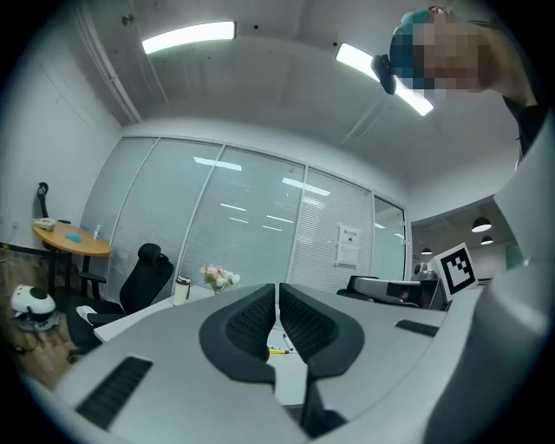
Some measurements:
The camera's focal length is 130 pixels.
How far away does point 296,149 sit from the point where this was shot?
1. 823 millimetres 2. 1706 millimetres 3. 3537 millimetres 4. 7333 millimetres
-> 2
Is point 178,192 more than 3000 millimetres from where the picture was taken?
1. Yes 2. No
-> 2
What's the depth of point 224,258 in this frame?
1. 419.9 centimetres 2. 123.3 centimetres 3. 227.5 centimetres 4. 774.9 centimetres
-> 2
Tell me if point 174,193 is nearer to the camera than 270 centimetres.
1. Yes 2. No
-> 1
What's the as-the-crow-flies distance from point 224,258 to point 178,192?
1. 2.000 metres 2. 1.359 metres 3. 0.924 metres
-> 3
